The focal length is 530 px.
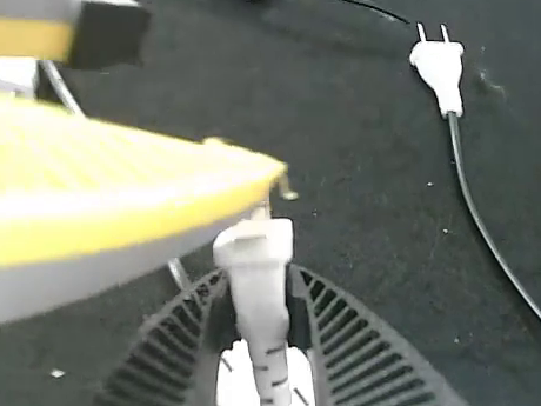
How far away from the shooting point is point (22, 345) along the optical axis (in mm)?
181

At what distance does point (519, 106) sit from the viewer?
262mm

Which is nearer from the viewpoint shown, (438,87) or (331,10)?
(438,87)

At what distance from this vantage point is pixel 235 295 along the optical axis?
0.115 meters

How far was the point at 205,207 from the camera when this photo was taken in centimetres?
7.3

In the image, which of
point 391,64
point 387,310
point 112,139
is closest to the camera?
point 112,139

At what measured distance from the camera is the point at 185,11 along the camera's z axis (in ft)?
0.889

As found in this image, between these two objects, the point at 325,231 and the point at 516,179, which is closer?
the point at 325,231

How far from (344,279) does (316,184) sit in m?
0.044

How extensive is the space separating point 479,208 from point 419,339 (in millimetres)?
68

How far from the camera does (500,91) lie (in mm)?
266

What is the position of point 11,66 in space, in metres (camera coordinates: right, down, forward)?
(-0.107, -0.056, 0.229)

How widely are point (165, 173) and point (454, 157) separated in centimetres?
19.5

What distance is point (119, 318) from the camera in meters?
0.189

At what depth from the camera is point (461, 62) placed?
271 mm

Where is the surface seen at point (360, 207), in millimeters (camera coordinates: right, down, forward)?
(38, 2, 221)

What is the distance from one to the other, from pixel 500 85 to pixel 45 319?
0.232 meters

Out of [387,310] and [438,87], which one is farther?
[438,87]

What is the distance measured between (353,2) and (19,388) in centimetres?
22.5

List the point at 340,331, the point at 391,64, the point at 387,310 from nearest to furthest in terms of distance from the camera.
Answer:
the point at 340,331 < the point at 387,310 < the point at 391,64

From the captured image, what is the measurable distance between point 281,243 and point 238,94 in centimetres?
14.8

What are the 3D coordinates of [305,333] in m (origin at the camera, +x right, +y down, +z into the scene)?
(0.008, 0.028, 0.115)

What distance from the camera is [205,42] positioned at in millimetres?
262
